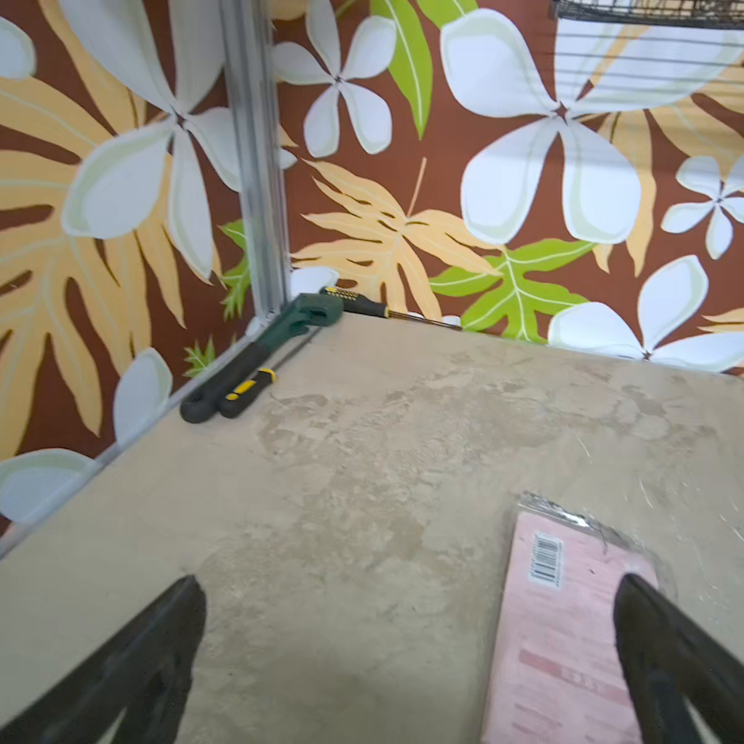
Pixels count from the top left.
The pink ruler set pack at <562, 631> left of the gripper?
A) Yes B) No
B)

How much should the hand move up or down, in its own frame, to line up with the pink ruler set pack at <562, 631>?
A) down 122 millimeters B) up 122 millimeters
A)

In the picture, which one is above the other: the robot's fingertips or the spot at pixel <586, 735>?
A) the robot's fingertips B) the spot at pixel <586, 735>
A)

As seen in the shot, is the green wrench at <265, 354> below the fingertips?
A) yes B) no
B)

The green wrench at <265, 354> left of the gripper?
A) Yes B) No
A)

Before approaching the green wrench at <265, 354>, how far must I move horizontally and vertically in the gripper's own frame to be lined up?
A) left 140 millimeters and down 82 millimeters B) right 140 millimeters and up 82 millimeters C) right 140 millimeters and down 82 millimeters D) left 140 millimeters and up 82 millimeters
A)

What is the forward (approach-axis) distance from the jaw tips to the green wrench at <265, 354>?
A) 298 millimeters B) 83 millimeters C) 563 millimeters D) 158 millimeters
A)

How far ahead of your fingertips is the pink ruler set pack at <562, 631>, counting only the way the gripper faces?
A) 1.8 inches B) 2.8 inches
B)

